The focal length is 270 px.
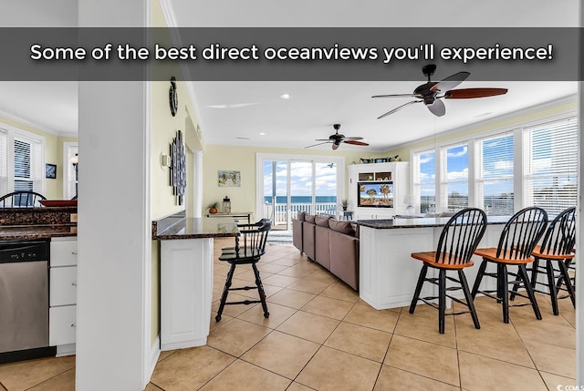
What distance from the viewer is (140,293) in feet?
5.09

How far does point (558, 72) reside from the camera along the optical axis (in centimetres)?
324

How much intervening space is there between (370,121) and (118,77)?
180 inches

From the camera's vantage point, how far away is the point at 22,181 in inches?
202

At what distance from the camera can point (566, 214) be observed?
101 inches

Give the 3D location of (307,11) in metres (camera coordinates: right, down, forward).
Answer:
(0.12, -1.46, 2.17)

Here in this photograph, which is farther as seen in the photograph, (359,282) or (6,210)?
(359,282)

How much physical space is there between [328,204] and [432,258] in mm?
6015

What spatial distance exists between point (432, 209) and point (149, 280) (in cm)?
669

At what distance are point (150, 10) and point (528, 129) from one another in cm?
566

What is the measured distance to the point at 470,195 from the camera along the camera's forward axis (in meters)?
5.61

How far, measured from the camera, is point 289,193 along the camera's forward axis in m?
7.95

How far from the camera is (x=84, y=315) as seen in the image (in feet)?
4.97

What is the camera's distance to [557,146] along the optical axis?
4.20m

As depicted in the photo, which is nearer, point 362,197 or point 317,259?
point 317,259

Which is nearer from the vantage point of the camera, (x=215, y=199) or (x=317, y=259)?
(x=317, y=259)

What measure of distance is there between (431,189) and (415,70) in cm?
437

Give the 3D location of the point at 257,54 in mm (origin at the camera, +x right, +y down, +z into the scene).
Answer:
(-348, -1438, 2787)

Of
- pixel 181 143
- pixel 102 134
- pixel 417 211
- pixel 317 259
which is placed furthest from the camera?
pixel 417 211

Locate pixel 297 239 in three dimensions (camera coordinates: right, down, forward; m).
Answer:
(0.09, 0.82, 5.13)

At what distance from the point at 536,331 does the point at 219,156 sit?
678 cm

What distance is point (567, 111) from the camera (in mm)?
4062

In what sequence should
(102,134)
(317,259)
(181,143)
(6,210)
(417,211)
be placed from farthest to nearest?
(417,211)
(317,259)
(181,143)
(6,210)
(102,134)
